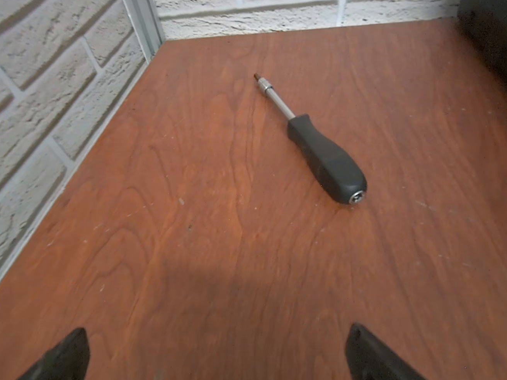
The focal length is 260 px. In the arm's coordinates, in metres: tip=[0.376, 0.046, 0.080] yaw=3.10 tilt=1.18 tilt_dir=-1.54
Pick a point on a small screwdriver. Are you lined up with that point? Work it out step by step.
Small screwdriver: pixel (335, 169)
Where the gripper would land if lowered vertically: (242, 366)
Offset right in the image ≈ 0.078 m
Offset up in the image ≈ 0.108 m
Image right, in the arm's axes = (cos(yaw), sin(yaw)) = (cos(3.10), sin(3.10)) = (-0.999, 0.042)
Image up, in the arm's axes = (-sin(yaw), cos(yaw)) = (-0.042, -0.999)
Move = offset right · image right + offset up · image up = 0.078 · (-0.999, 0.042) + 0.108 · (-0.042, -0.999) = (-0.082, -0.105) m
New position = tip + move = (0.376, 0.046) + (-0.082, -0.105) = (0.294, -0.059) m
Distance to move = √((-0.082)² + (-0.105)²) = 0.133 m
Lined up (within 0.02 m)? 0.133 ≥ 0.02, so no
